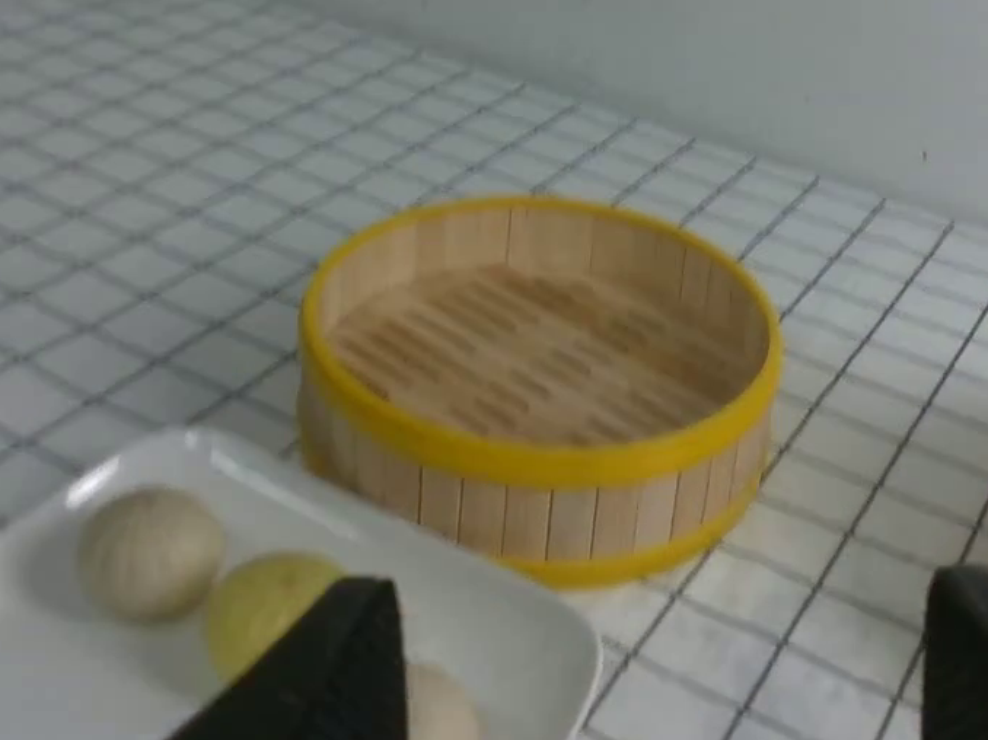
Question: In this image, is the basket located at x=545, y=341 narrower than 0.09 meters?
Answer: no

